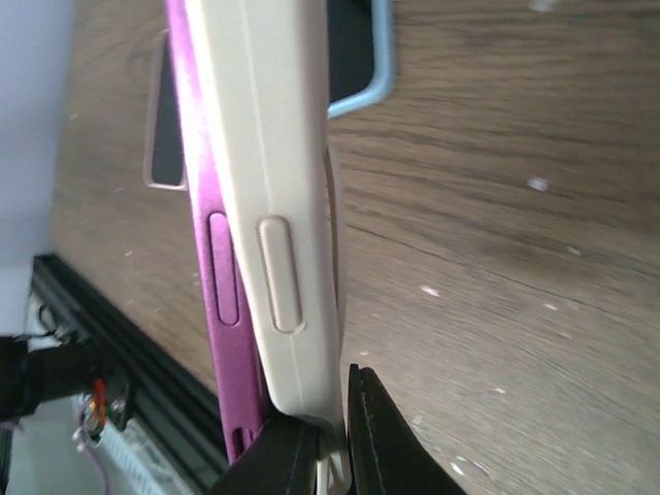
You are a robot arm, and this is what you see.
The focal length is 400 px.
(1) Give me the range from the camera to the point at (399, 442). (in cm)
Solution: 6.0 cm.
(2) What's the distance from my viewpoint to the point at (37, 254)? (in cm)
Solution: 68.7 cm.
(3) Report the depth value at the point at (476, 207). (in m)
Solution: 0.209 m.
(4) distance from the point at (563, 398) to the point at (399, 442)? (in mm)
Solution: 162 mm.
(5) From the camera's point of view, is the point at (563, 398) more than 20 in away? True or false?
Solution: False.
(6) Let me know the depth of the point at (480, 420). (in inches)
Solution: 8.1 in.
